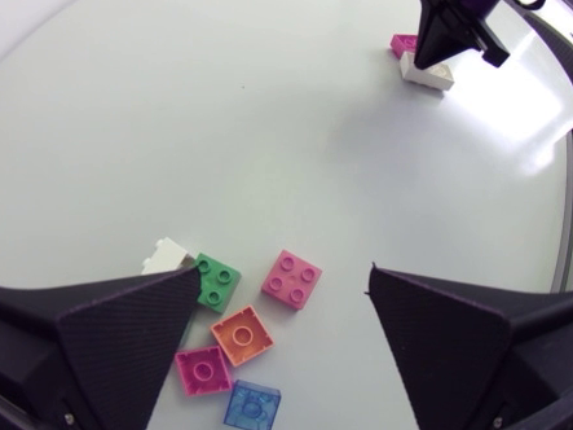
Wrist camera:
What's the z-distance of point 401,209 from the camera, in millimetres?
about 240 millimetres
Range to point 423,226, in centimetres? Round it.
about 24 centimetres
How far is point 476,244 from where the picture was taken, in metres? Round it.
about 0.24 metres
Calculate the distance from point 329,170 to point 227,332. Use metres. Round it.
about 0.15 metres
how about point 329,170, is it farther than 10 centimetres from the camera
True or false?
true
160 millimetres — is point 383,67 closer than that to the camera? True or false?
false
